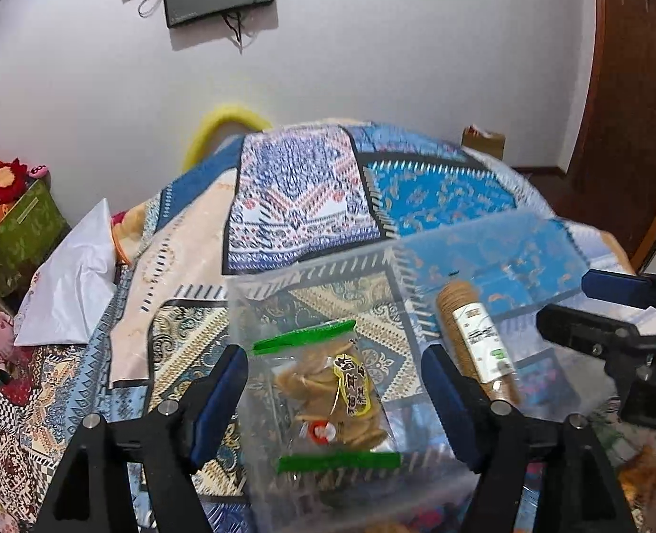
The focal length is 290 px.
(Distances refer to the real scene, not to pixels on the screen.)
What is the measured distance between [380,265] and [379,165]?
0.17 meters

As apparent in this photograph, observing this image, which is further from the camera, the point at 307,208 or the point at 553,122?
the point at 553,122

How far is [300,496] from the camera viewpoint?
0.489ft

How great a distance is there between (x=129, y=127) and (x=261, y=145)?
38.97 inches

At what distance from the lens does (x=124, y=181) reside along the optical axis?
1075 millimetres

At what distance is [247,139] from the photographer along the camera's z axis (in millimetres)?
449

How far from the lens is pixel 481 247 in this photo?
270 millimetres

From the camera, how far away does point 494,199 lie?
35.6 centimetres

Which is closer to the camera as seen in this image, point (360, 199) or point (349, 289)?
point (349, 289)

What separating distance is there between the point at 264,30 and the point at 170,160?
67.6 cm

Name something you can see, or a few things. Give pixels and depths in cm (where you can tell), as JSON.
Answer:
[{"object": "white bag", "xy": [75, 280]}, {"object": "white label", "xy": [475, 342], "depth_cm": 17.5}, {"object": "clear plastic bin", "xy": [502, 247]}, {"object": "brown door", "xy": [644, 109]}]

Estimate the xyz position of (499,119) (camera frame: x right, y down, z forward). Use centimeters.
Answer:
(93.9, -82.2, 126.2)

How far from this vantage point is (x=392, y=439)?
0.552 ft

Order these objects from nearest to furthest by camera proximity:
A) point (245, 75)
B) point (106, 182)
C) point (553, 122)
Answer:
point (245, 75)
point (106, 182)
point (553, 122)

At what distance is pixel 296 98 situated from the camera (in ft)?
3.46

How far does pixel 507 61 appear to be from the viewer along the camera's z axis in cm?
100.7

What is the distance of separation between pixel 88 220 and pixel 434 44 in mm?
1436

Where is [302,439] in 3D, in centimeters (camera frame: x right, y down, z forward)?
(-1.5, 9.8, 14.5)
